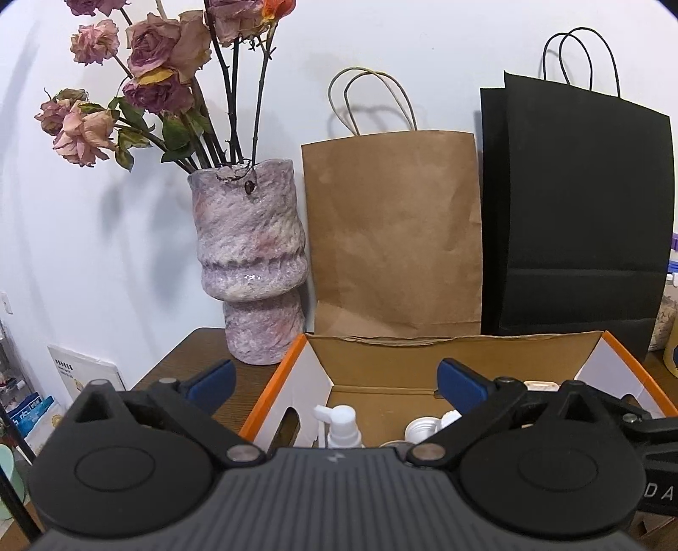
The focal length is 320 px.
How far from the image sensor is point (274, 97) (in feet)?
1.22

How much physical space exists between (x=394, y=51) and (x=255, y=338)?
0.41 meters

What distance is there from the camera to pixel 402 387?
31.6 centimetres

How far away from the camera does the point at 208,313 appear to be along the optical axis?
51.3 cm

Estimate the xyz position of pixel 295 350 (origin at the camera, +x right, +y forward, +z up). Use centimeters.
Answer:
(-3.8, 28.1, -6.1)

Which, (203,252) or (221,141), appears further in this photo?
(221,141)

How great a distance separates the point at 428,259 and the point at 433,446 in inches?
11.61

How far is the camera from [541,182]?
0.25 meters

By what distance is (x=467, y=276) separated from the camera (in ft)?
1.10

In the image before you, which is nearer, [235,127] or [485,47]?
[235,127]

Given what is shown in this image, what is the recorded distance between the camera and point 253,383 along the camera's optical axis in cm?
35.2

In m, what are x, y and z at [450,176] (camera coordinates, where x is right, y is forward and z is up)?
(0.123, 0.317, 0.117)

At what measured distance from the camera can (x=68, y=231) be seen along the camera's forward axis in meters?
0.53

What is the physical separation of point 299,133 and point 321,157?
6.6 centimetres

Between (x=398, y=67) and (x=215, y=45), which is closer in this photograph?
(x=215, y=45)

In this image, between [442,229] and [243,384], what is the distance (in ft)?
0.94

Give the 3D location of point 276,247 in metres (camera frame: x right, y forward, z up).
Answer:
(-0.065, 0.333, 0.038)

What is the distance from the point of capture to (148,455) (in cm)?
5.0

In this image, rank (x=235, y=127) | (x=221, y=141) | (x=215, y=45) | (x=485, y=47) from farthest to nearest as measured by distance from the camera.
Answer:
(x=221, y=141) > (x=485, y=47) > (x=235, y=127) > (x=215, y=45)

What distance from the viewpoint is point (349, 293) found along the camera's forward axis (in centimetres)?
38.4

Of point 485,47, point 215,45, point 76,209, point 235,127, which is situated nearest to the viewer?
point 215,45

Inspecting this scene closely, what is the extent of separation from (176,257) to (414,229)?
15.38 inches

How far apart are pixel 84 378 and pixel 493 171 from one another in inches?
43.05
